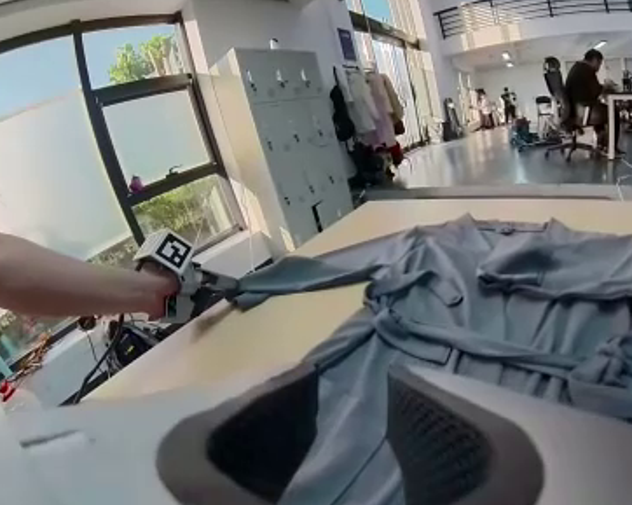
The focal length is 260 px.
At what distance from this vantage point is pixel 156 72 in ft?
6.158

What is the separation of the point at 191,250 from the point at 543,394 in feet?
1.830

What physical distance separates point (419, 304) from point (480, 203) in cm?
46.9

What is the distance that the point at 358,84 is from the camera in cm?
273.4

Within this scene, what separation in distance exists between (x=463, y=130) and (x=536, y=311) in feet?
21.831

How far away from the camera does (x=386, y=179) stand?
11.183 ft

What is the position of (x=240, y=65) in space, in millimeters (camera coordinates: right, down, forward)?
(-587, -1342, 1651)

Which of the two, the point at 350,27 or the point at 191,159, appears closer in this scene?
the point at 191,159

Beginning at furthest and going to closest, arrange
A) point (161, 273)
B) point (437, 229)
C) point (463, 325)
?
point (437, 229) > point (161, 273) > point (463, 325)

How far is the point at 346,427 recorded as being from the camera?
0.236m

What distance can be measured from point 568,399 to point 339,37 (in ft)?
13.327

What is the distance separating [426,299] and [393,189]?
271.7 centimetres

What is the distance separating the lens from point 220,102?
197.7 centimetres

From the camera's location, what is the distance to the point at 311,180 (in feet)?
7.487

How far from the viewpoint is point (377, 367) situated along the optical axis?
29.9 centimetres

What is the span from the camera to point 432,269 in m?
0.425

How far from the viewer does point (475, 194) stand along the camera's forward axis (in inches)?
89.45

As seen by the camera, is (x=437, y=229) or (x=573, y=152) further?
(x=573, y=152)

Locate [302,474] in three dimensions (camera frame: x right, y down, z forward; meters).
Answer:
(-0.017, 0.204, 0.205)

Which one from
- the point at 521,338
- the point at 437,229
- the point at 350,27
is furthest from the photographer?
the point at 350,27

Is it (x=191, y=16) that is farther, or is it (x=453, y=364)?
(x=191, y=16)

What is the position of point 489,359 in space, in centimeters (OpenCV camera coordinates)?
(19.0, 12.3, 24.6)

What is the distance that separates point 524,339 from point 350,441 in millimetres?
229
